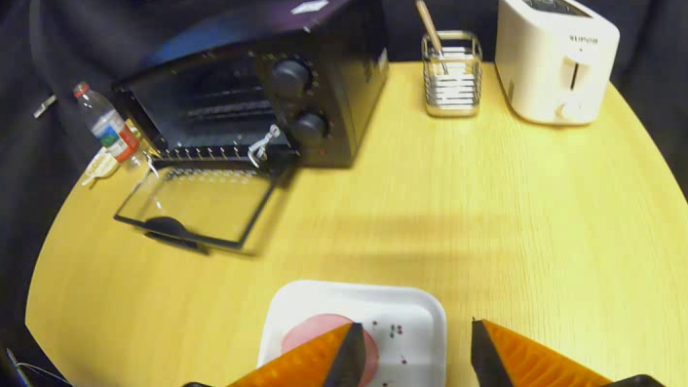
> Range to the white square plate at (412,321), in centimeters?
Approximately 28.1cm
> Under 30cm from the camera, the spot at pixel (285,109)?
Nope
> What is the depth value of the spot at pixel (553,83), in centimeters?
Approximately 32.6cm
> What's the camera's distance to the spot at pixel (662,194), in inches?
Approximately 10.5in
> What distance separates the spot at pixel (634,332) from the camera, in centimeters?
Approximately 19.3cm
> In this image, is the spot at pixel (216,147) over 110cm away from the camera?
Nope
